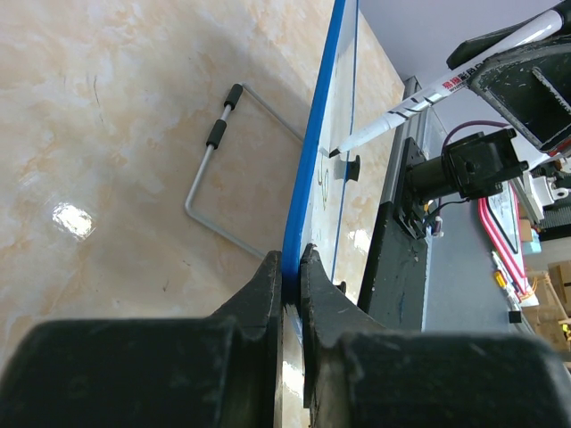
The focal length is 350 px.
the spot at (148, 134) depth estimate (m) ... 0.247
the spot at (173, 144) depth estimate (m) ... 0.260
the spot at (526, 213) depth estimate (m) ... 1.371
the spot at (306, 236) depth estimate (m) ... 0.127
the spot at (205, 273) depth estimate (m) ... 0.253
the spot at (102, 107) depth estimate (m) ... 0.226
